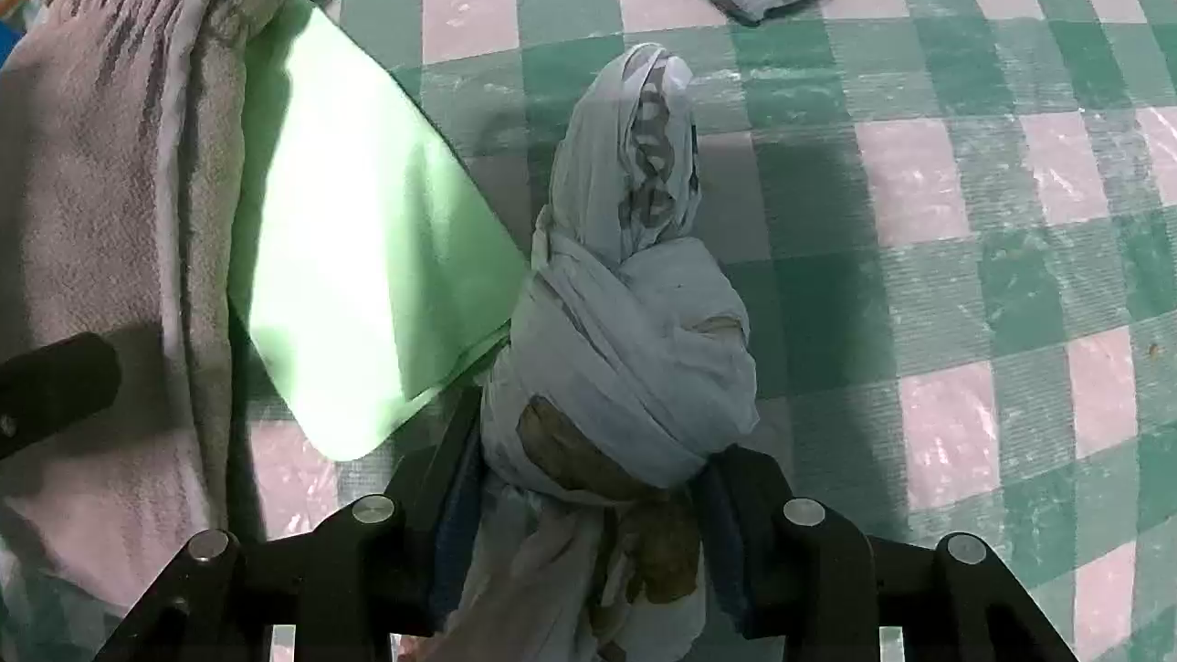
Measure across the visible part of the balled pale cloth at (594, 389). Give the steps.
Physical size ≈ 4.5 cm
Edges: (496, 360), (744, 435)
Size in the image = √((744 - 496)² + (435 - 360)²) = 259 px
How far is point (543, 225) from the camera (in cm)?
11.2
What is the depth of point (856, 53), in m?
0.141
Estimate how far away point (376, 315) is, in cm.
14.1
